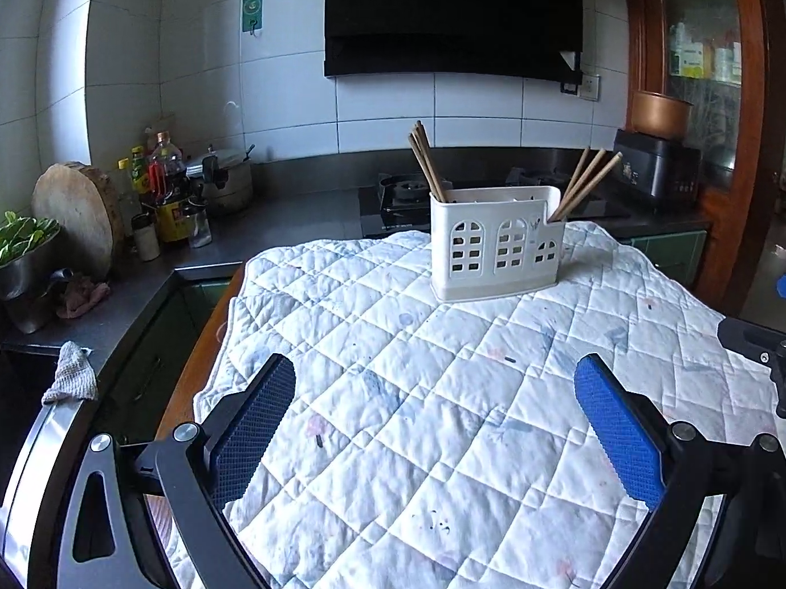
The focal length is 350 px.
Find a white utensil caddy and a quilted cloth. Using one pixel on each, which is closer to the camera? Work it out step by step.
White utensil caddy: pixel (496, 248), depth ≈ 46.6 cm
Quilted cloth: pixel (430, 430), depth ≈ 29.3 cm
Compare the depths: 29.3 < 46.6
Closer to the camera: quilted cloth
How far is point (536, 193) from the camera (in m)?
0.515
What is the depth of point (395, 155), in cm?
114.8
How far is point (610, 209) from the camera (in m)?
0.942
